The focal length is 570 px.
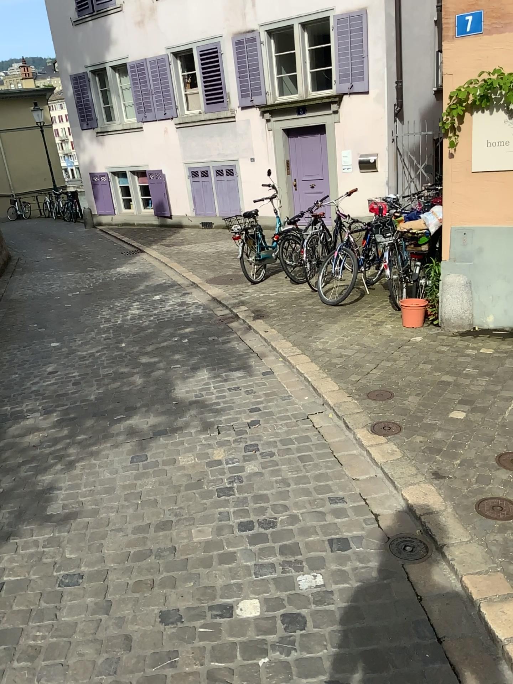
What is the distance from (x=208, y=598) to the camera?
2205mm

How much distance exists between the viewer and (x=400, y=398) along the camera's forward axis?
3760 mm

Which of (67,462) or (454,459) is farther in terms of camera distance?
(67,462)

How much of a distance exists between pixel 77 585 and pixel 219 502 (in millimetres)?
771

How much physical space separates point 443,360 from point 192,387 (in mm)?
1920

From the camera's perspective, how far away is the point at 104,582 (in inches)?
92.4

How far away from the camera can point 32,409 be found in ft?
13.9

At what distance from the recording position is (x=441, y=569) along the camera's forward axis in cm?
226

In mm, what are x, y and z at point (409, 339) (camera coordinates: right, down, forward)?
(1300, 41, 4840)

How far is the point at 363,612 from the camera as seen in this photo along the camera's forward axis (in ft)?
6.82

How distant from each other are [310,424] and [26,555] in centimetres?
178

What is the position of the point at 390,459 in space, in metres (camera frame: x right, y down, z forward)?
(0.72, 0.67, 3.06)

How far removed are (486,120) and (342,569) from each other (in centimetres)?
372

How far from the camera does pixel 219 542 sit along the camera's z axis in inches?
100.0

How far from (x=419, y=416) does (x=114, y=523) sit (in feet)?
6.12

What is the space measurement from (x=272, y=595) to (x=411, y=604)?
52 centimetres

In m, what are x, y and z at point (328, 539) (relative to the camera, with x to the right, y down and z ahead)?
(0.32, 0.90, 2.50)

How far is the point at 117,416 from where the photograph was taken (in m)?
3.98

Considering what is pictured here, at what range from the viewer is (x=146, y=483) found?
308cm
